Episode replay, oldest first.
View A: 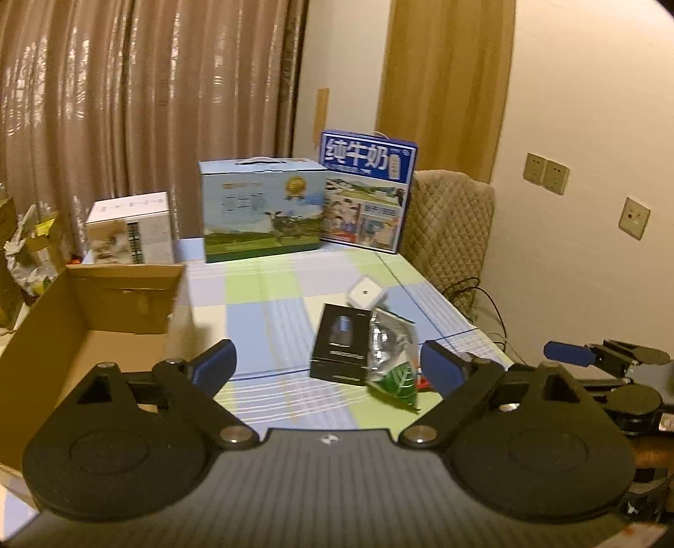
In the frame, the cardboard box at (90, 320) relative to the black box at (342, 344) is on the left.
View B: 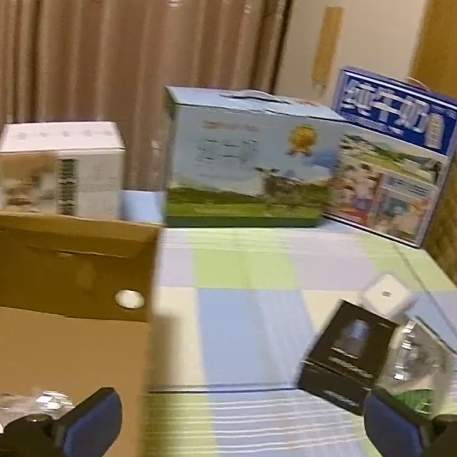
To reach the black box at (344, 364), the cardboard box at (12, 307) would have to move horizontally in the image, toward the right.
